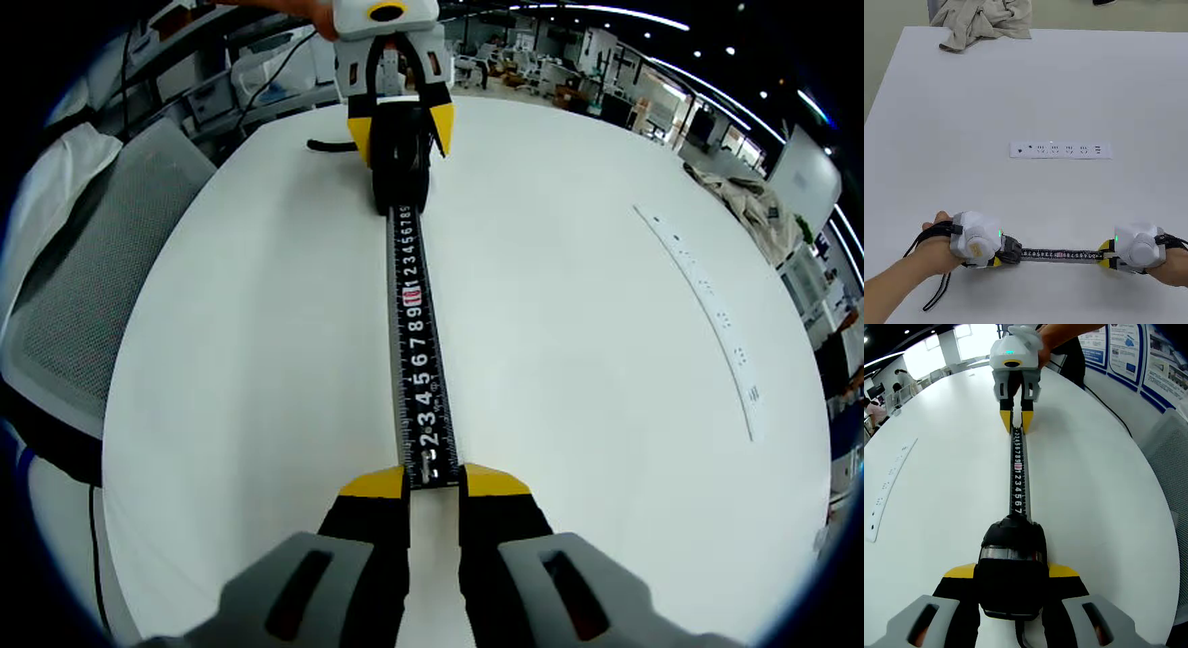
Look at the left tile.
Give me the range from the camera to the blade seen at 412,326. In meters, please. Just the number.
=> 0.152
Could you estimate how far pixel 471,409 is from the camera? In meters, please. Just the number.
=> 0.145
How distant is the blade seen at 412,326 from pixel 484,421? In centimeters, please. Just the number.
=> 6.3
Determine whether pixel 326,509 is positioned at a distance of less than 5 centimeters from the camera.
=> No.
